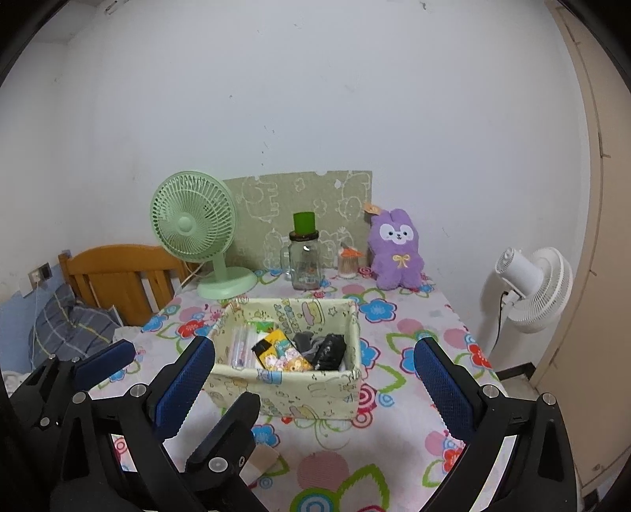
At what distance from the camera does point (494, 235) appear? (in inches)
25.3in from the camera.
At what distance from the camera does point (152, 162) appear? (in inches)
24.0in from the camera.
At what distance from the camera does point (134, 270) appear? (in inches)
29.1in from the camera.
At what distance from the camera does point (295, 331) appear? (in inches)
15.0in from the camera.
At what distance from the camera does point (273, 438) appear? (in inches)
9.6in from the camera.
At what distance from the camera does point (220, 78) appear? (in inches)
19.8in from the camera.
